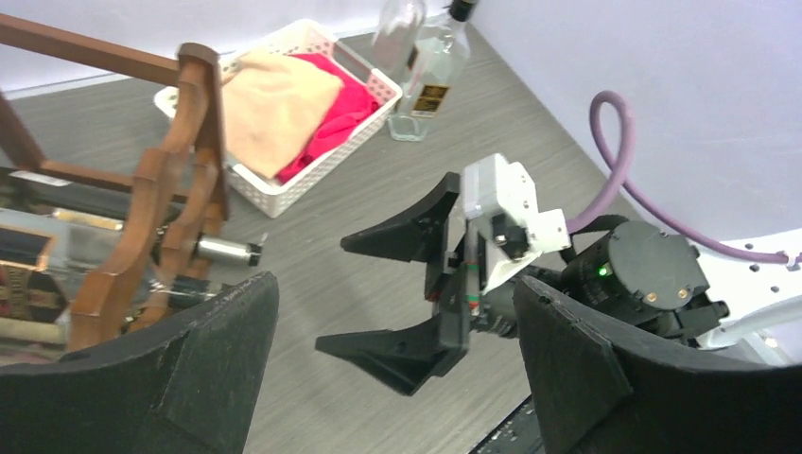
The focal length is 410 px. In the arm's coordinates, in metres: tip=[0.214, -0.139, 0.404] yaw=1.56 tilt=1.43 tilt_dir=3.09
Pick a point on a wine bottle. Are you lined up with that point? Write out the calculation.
Wine bottle: pixel (54, 250)
Where the gripper would land if lowered vertically: (301, 414)
Offset right in the picture ~ -0.211 m
Offset up in the picture ~ 0.083 m
Picture right, in the arm's axes = (cos(yaw), sin(yaw)) = (cos(1.56), sin(1.56)) = (0.011, 1.000)
Picture up, in the arm's axes = (-sin(yaw), cos(yaw)) = (-1.000, 0.011)
Move = offset right * picture right + offset up * picture up = -0.211 * (0.011, 1.000) + 0.083 * (-1.000, 0.011) = (-0.085, -0.210) m
New position = tip + move = (0.214, -0.139) + (-0.085, -0.210) = (0.129, -0.349) m
Length of the move = sqrt((-0.085)**2 + (-0.210)**2) = 0.227 m
Lined up (within 0.02 m)? 0.227 >= 0.02, so no
